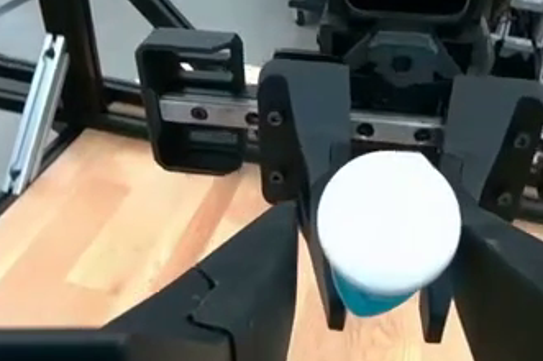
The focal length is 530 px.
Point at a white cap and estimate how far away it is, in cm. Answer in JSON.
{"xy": [387, 207], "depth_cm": 8.0}
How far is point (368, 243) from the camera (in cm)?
7.9
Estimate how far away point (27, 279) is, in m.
0.408
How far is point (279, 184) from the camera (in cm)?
18.2
